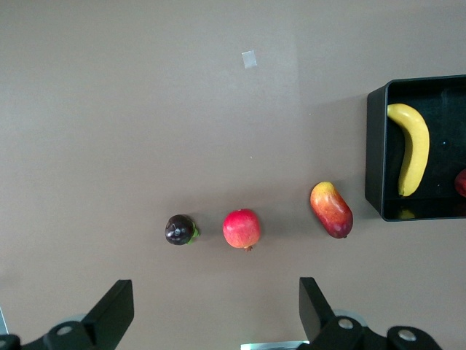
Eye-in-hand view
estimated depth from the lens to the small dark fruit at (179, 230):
575 mm
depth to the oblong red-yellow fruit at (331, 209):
543 mm
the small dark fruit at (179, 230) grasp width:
66 mm
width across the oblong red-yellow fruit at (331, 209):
60 mm
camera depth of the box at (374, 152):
527 mm
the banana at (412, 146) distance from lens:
535 mm
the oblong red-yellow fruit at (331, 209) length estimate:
114 mm
